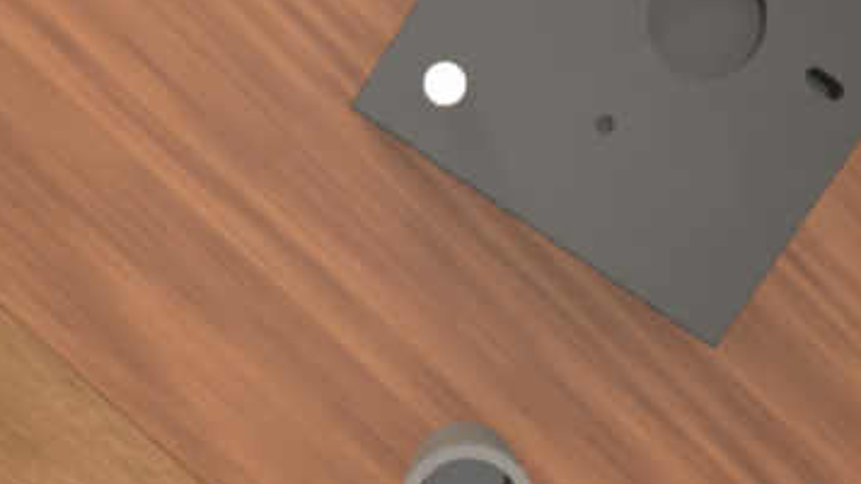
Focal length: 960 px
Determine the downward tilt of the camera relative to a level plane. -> approx. 86 deg
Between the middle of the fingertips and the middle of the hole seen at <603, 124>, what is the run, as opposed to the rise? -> approx. 8 centimeters
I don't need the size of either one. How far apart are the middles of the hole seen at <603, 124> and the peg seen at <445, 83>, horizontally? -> approx. 4 centimeters
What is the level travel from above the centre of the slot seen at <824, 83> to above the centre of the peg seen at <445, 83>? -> approx. 9 centimeters
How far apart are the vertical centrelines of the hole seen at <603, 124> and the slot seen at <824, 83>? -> approx. 5 centimeters
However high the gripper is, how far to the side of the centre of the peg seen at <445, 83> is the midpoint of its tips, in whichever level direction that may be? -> approx. 8 centimeters
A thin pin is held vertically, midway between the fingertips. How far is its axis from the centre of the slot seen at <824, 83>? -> approx. 12 centimeters
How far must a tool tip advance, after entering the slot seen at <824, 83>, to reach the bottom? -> approx. 1 centimeter
